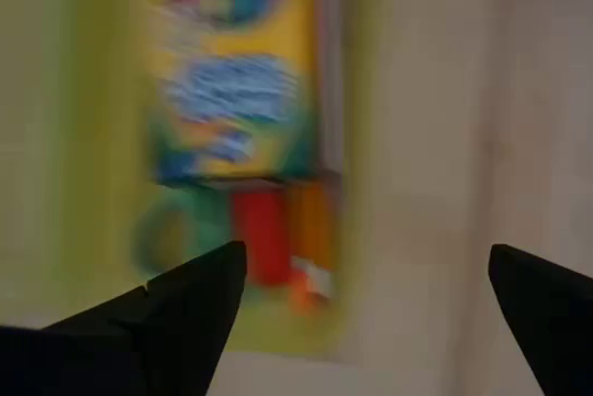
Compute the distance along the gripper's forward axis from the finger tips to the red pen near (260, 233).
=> about 5.8 centimeters
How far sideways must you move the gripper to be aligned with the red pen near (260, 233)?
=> left: 4.9 centimeters
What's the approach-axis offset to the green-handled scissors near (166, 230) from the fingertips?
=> about 6.6 centimeters
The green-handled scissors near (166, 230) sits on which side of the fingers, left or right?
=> left
